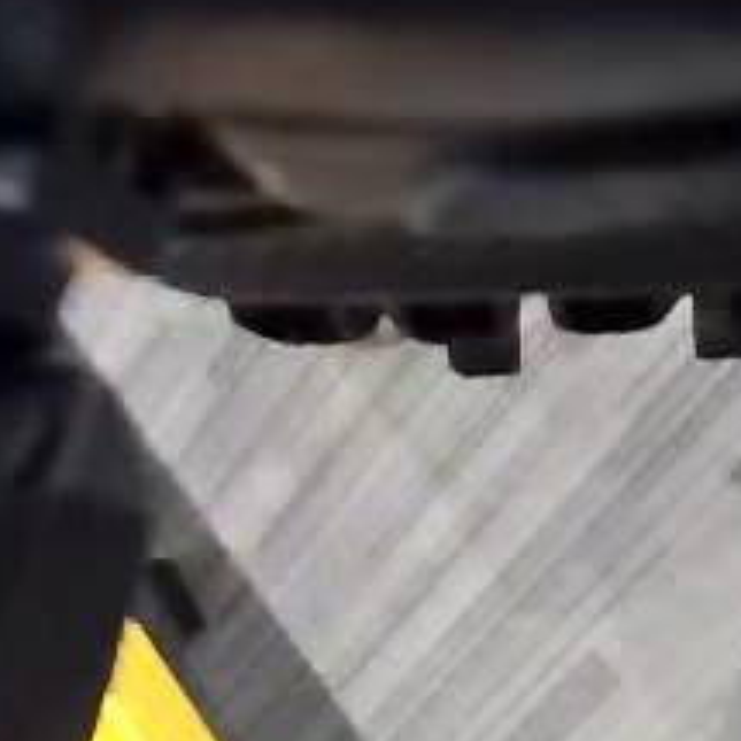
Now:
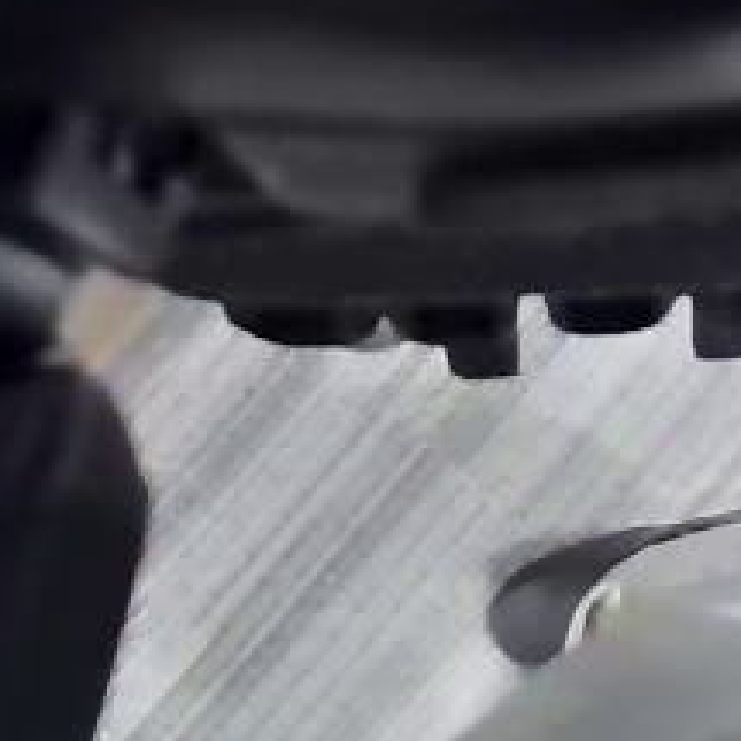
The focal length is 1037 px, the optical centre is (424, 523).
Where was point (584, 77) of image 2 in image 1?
on the gripper
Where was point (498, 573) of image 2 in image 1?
out of view
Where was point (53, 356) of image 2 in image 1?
on the gripper
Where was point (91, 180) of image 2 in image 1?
on the gripper
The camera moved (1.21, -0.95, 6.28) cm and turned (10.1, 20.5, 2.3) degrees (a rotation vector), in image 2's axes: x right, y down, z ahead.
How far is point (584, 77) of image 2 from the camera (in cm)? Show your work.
Match in image 1: it moves with the camera, so can't triangulate
Depth ≈ 4.3 cm
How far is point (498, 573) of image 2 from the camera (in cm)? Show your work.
Match in image 1: out of view, so can't triangulate
Depth ≈ 59.8 cm
